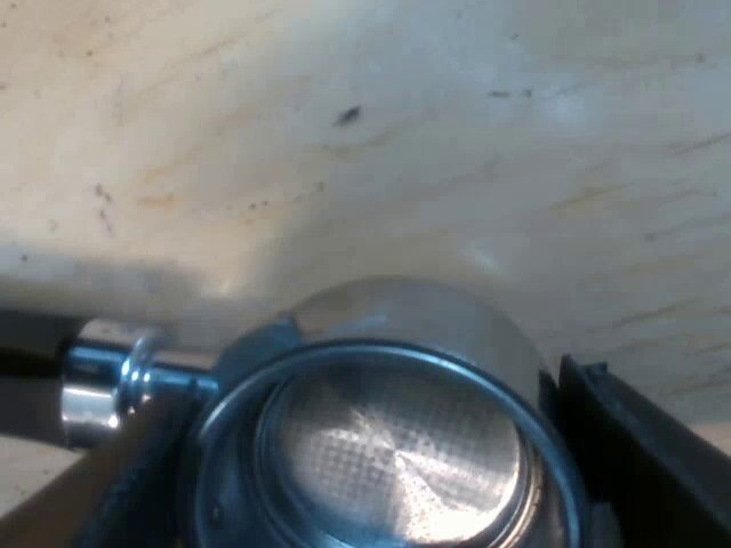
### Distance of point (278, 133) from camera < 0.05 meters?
No

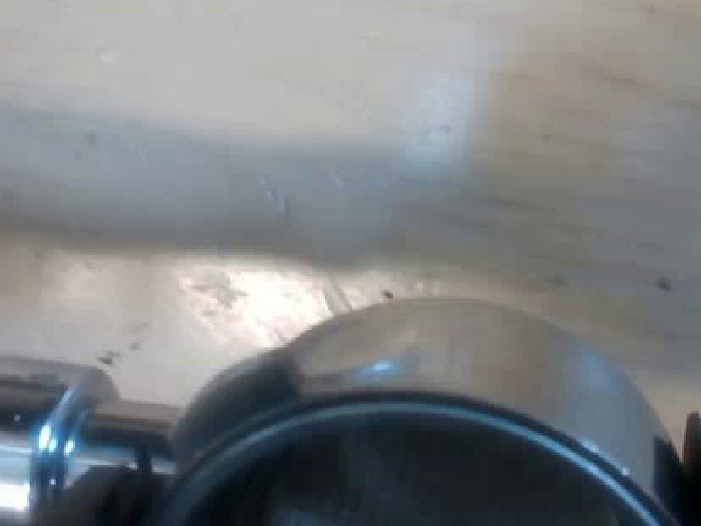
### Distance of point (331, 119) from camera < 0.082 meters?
No

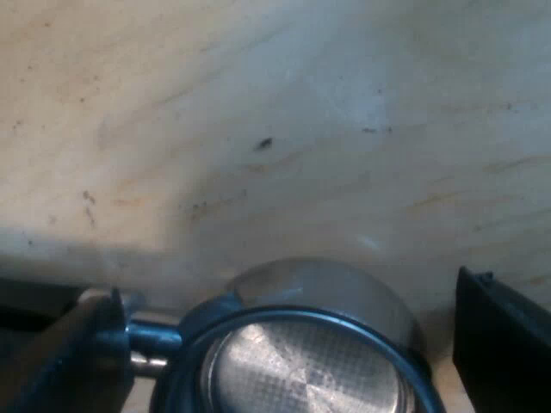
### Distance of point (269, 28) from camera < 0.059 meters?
No

